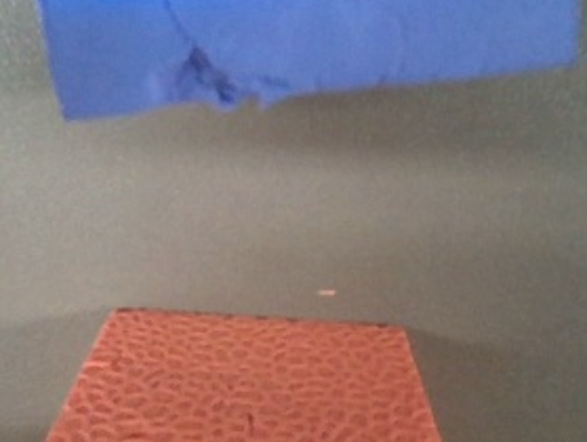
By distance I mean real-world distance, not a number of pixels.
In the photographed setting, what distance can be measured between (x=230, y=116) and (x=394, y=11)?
0.065 meters

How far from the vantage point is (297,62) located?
9.7cm

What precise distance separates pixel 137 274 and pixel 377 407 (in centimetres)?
5.8

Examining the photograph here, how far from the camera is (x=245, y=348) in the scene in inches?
6.04

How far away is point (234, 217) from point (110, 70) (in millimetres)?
69

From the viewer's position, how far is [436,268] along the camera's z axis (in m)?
0.165

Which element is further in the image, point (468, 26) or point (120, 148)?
point (120, 148)

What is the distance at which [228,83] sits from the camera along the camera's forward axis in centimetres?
9.9

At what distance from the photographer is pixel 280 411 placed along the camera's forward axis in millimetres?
131

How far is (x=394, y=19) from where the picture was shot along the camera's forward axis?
97 millimetres

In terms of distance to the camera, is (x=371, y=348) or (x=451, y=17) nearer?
(x=451, y=17)

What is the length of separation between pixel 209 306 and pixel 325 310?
0.024m

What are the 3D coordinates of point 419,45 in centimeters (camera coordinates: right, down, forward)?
(1.5, -2.0, 9.7)

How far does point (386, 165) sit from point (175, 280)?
48mm

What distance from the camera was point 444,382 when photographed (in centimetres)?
17.2

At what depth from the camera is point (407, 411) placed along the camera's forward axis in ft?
0.440

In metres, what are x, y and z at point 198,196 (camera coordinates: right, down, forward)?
(-0.019, -0.004, 0.161)

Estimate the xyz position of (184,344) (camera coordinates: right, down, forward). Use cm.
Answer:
(-2.1, 2.3, 15.2)

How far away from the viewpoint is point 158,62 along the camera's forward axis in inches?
3.80

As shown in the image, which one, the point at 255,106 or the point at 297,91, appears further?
the point at 255,106
